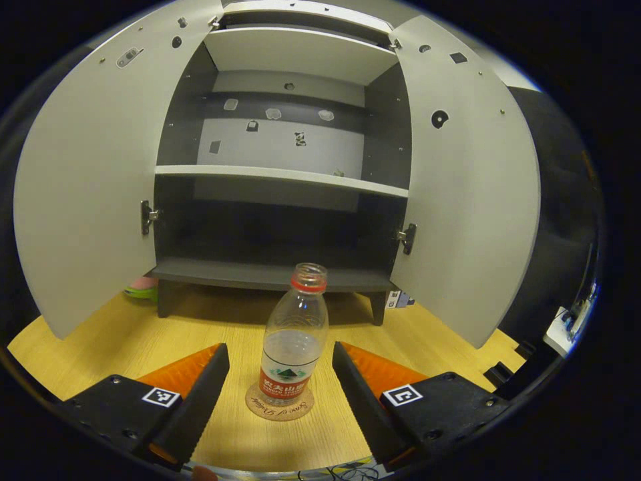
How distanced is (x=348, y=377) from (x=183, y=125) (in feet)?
1.842

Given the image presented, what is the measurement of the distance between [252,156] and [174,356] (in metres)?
0.572

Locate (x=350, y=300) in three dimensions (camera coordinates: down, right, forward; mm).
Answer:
(177, 85, 542)

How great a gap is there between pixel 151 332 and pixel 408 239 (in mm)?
518

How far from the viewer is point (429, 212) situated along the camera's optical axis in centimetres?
33.4

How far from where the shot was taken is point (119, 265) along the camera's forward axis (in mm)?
185

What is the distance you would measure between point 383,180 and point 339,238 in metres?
0.233

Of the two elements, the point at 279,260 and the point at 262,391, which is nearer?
the point at 262,391

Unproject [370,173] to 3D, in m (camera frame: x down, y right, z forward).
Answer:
(-0.212, 0.148, 0.568)

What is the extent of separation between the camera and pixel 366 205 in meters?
0.553

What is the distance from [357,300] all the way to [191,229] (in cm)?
49.8

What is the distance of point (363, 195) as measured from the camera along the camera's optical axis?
57.9cm

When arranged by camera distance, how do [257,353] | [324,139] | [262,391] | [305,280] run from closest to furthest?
[305,280] → [262,391] → [257,353] → [324,139]

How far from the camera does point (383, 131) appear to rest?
0.482m

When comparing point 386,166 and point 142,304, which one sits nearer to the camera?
point 142,304

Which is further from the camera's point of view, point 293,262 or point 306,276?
point 293,262

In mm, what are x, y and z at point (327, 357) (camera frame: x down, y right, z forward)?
(235, 22, 329)

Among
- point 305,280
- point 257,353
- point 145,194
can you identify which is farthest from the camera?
point 257,353

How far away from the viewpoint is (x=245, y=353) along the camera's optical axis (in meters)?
0.302

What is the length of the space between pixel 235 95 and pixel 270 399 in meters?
0.777

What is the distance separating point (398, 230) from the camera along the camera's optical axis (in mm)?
404

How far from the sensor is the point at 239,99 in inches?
18.46

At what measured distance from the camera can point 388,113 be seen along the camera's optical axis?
441mm
